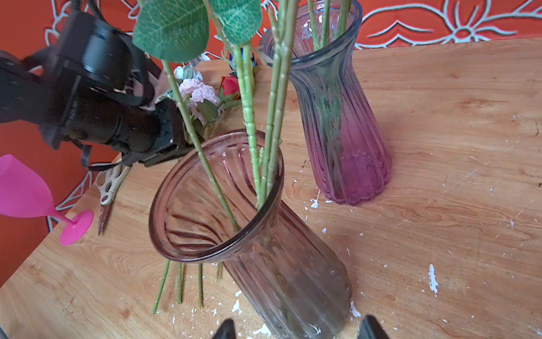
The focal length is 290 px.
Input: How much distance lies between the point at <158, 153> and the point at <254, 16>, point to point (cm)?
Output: 34.8 centimetres
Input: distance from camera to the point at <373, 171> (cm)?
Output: 35.6 centimetres
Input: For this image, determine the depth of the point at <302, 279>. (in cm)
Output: 24.1 centimetres
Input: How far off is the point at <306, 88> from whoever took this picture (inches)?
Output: 10.8 inches
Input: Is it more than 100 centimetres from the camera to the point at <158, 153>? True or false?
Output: false
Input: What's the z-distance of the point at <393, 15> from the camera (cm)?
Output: 55.1 centimetres
